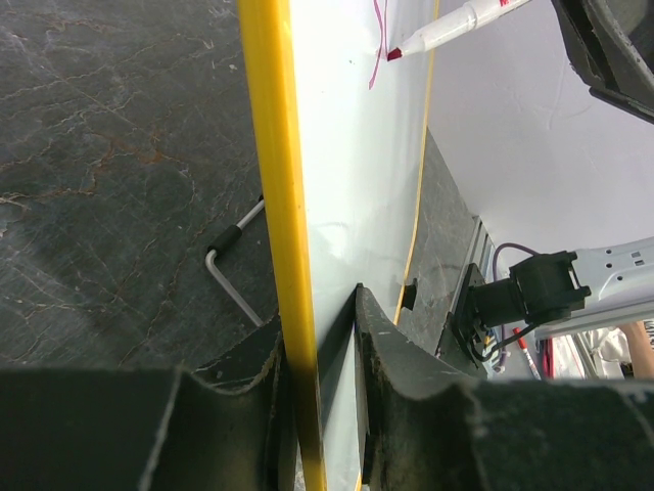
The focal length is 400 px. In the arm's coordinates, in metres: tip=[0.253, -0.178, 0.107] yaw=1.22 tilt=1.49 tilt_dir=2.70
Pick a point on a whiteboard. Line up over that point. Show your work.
Whiteboard: pixel (362, 123)
Going straight down, the gripper lands at: (326, 298)
Error right in the picture ≈ -0.030 m, after correcting for the viewing angle (in raw pixels, the point is right of the landing spot)
Error up in the picture ≈ 0.037 m
Picture right, in the arm's axes = (cos(yaw), sin(yaw)) = (cos(1.22), sin(1.22)) = (0.344, 0.939)
Picture up, in the arm's axes = (-sin(yaw), cos(yaw)) = (-0.939, 0.344)
Move = error right × picture right + error up × picture up = -0.030 × (0.344, 0.939) + 0.037 × (-0.939, 0.344) = (-0.045, -0.015) m
Goal = tip + move = (0.253, -0.178) + (-0.045, -0.015) = (0.208, -0.193) m
Length of the move = √((-0.045)² + (-0.015)²) = 0.047 m
Already lined up (within 0.02 m)? 0.047 ≥ 0.02, so no
